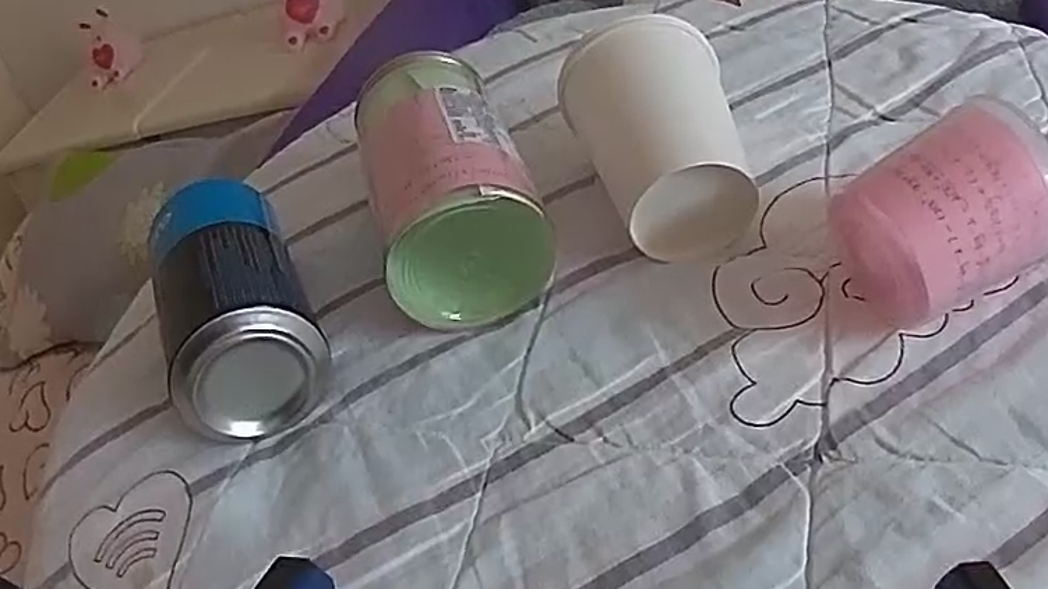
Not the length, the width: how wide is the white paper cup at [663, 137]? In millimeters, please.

About 61 mm

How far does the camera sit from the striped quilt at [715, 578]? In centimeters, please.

About 24.7 cm

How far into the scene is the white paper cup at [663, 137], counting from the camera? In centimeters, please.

About 32.5 cm

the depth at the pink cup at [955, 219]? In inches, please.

About 10.4 in

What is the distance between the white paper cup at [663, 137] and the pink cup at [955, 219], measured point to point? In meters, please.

About 0.118 m

